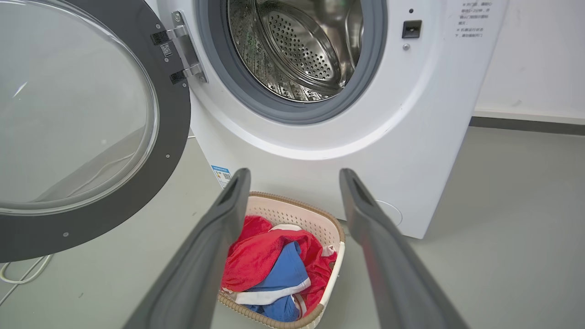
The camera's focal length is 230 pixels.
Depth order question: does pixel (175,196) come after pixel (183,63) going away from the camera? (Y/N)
Y
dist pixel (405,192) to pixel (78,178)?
23.8 inches
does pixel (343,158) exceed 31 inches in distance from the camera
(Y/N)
N
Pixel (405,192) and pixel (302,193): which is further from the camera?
pixel (302,193)
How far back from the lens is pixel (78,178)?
15.1 inches
